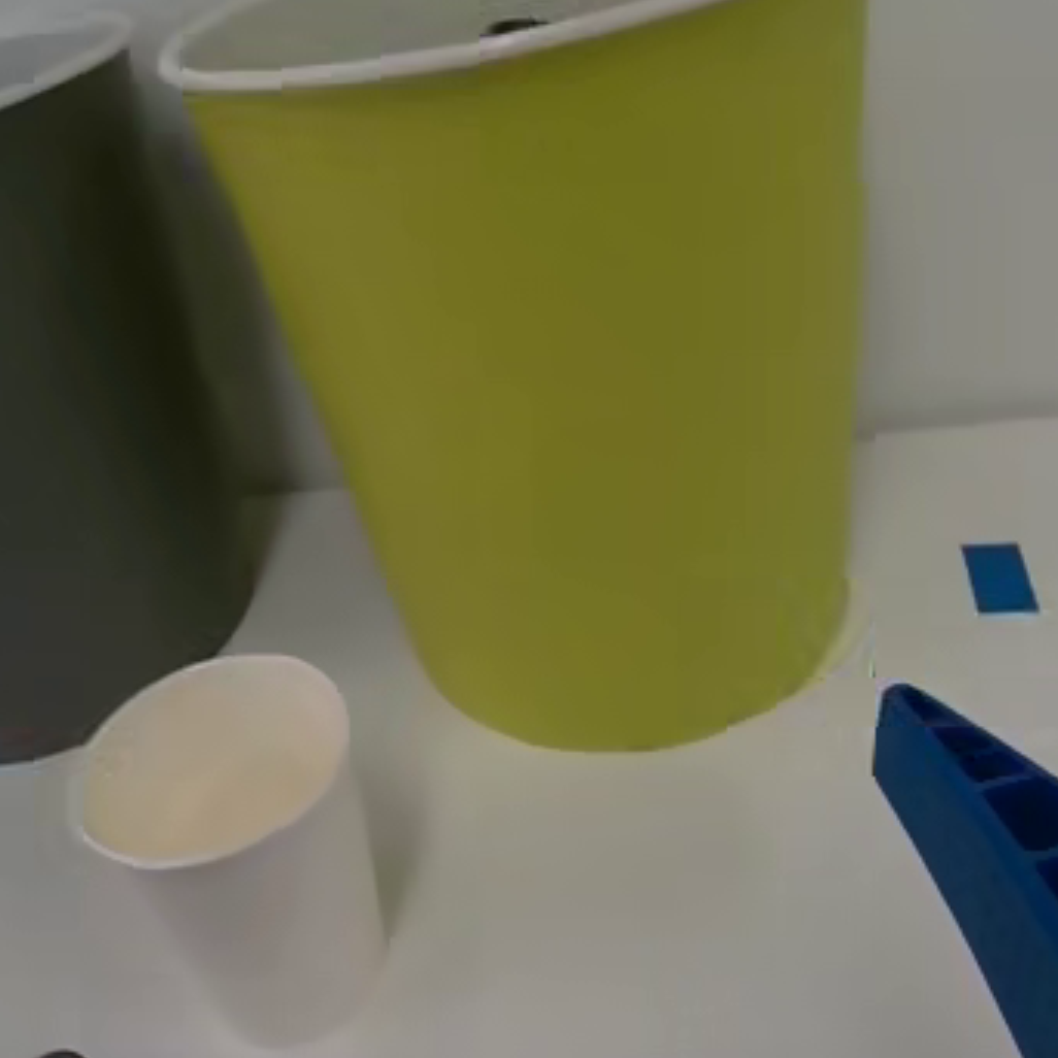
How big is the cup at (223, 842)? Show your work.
Real size ≈ 9.9 cm
Edge pixels: (194, 666), (258, 1044)
Size in the image = √((258 − 194)² + (1044 − 666)²) = 383 px
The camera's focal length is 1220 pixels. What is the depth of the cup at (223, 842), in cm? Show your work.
Depth = focal length × real size / size in the image = 1220 × 9.9 / 383 = 31.5 cm
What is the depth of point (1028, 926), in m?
0.107
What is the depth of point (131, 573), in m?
0.434
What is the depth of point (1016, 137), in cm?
44.2
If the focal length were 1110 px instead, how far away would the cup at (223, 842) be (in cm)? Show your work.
Depth = focal length × real size / size in the image = 1110 × 9.9 / 383 = 28.7 cm
